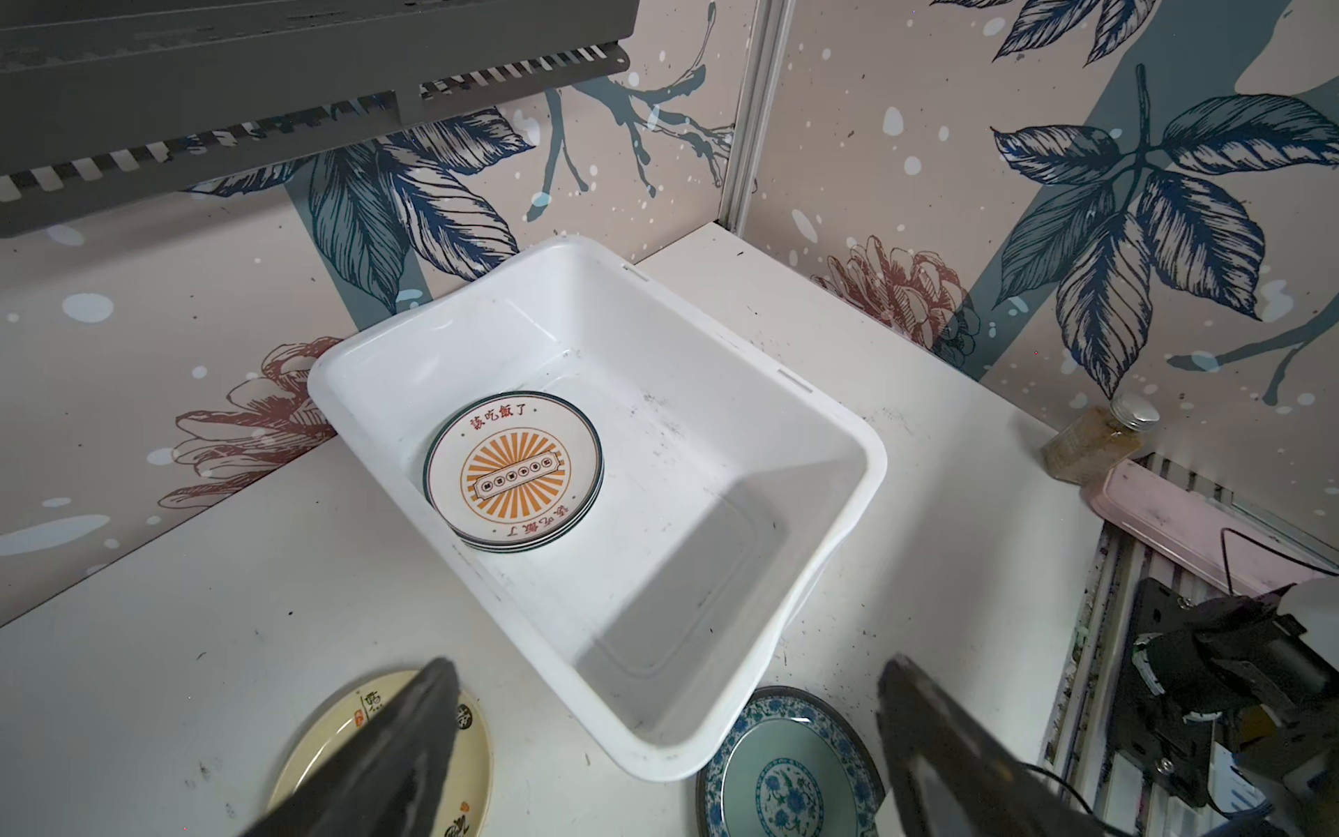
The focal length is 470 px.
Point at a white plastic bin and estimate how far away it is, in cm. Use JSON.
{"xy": [648, 608], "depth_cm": 45.0}
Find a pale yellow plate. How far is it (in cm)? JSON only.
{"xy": [467, 789], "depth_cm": 35.6}
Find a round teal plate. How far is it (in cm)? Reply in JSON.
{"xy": [788, 780], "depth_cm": 38.2}
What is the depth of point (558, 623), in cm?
43.3
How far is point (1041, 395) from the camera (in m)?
0.705
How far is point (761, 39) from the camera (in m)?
0.707
